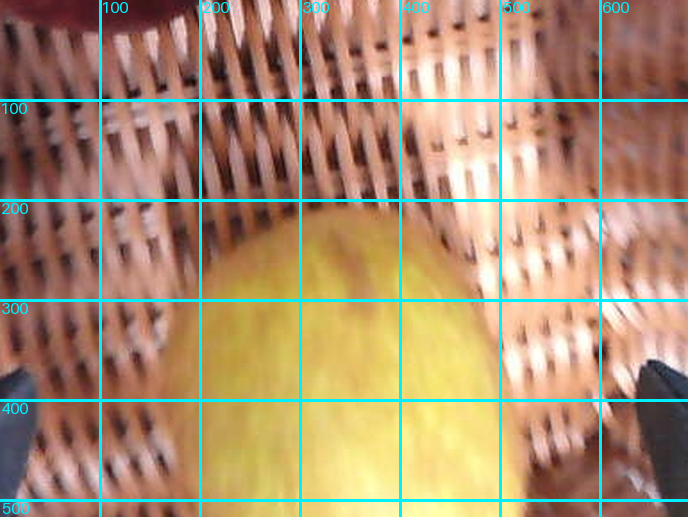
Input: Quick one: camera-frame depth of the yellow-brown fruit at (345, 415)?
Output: 12.1cm
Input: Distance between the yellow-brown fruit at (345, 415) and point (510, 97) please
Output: 7.6cm
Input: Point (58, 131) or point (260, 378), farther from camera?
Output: point (58, 131)
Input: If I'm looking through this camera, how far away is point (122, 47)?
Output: 15.1cm
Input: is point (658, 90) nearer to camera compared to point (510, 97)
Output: yep
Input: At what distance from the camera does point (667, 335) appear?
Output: 15.9cm
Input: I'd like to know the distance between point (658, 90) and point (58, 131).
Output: 11.0cm
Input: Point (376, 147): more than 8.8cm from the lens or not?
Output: yep
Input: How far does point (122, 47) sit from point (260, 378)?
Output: 7.1cm
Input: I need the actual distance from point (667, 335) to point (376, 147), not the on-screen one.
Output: 6.7cm
